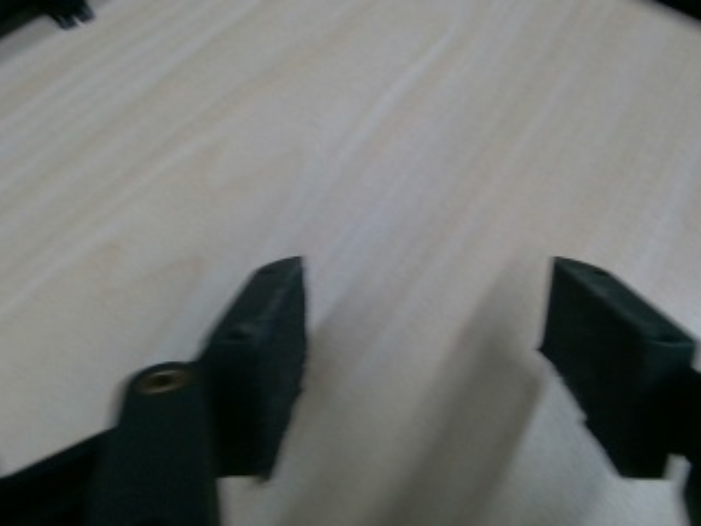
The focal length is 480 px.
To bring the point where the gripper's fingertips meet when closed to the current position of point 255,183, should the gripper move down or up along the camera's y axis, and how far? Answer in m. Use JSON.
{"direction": "up", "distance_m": 0.030}

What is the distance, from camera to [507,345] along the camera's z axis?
0.375ft

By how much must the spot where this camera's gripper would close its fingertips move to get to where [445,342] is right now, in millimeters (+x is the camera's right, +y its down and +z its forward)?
(5, 12, 3)

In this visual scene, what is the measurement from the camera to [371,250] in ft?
0.414

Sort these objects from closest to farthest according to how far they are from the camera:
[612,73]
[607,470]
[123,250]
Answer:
[607,470]
[123,250]
[612,73]

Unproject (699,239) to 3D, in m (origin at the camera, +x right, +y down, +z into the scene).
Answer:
(0.097, -0.006, 0.125)

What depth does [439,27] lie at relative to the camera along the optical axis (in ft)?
0.532

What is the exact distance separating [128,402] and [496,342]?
8.3 cm

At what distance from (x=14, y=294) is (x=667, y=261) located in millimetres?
169

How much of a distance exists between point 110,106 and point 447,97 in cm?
10.3

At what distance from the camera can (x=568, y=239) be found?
0.413 feet

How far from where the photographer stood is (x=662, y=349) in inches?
2.48

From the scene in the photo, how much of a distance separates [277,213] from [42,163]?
6.9cm

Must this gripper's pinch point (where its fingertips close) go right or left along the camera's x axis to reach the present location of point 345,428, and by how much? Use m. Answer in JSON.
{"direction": "left", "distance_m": 0.019}

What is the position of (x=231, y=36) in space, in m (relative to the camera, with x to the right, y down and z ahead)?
(-0.040, -0.076, 0.162)

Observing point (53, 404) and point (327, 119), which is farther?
point (327, 119)

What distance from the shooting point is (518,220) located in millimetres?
129

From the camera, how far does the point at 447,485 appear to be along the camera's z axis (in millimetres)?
102

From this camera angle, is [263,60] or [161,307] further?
[263,60]

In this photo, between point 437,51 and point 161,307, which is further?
point 437,51

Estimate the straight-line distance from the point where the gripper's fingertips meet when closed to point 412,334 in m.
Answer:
0.011

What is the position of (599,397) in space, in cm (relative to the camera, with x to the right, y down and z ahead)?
(4.1, 2.2, 7.6)

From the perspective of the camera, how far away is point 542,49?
15.7cm

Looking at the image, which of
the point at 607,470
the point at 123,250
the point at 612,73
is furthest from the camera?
the point at 612,73

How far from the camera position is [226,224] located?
13.1cm

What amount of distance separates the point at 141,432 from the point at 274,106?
11.4 centimetres

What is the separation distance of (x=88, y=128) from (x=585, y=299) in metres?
0.143
